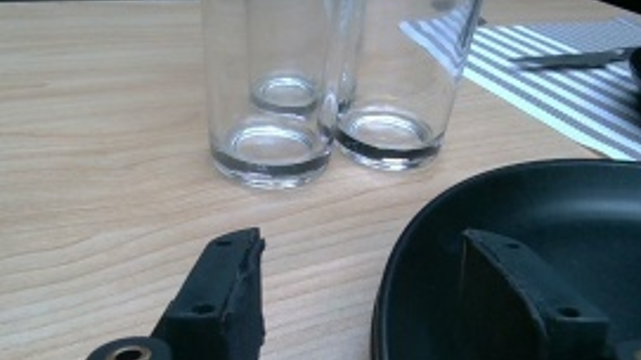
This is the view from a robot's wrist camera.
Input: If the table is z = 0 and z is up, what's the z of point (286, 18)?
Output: 7.4 cm
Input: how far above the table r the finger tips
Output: 5.0 cm
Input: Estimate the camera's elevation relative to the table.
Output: 12.6 cm
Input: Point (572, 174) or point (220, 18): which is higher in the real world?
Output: Point (220, 18)
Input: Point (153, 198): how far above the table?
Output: 0.0 cm
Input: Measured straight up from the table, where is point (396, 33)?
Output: 6.5 cm
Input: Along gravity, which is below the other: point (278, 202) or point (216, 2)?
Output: Point (278, 202)
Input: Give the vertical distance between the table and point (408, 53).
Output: 5.7 cm
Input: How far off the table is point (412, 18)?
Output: 7.2 cm
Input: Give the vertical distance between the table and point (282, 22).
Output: 7.2 cm
